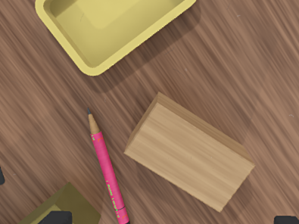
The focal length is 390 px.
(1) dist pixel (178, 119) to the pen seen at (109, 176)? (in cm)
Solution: About 8.0 centimetres
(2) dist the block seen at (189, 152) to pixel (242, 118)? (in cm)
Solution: About 6.1 centimetres
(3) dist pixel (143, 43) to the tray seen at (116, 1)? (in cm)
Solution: About 3.3 centimetres
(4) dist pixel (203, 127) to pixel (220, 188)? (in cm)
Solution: About 4.1 centimetres
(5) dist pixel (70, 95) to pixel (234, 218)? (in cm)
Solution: About 15.6 centimetres
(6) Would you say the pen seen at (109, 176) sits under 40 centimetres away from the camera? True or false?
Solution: True
